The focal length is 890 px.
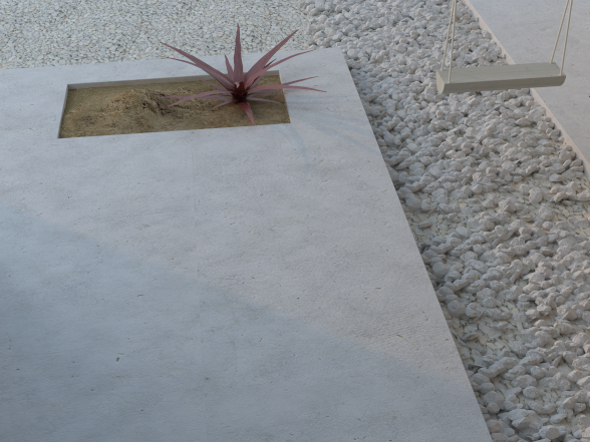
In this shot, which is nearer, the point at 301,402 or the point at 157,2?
the point at 301,402

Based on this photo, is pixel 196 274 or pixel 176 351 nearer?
pixel 176 351

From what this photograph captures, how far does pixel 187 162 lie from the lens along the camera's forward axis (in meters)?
3.65

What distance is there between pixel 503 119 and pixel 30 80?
2227 millimetres

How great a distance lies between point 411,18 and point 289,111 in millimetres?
1502

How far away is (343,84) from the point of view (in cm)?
425

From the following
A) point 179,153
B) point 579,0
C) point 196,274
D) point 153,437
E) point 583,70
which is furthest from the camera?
point 579,0

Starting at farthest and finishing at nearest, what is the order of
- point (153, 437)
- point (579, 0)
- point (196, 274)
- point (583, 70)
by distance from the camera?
point (579, 0), point (583, 70), point (196, 274), point (153, 437)

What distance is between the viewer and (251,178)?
139 inches

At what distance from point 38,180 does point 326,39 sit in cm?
197

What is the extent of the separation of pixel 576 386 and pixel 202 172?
1.65 metres

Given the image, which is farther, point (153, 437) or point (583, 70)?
point (583, 70)

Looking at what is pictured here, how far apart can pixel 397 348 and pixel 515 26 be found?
9.11 feet

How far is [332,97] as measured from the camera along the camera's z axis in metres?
4.14

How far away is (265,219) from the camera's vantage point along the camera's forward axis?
330 cm

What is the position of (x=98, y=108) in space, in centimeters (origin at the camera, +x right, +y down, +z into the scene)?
(-89, -51, 404)

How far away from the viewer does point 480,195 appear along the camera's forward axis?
365cm

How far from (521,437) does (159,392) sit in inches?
41.5

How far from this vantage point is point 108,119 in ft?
13.0

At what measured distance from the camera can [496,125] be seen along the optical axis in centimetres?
407

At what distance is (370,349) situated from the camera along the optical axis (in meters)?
2.70

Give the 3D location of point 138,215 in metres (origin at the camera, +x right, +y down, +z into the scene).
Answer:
(-0.59, -0.02, 3.32)

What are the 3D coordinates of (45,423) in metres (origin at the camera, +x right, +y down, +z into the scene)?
(-0.71, 0.57, 2.42)
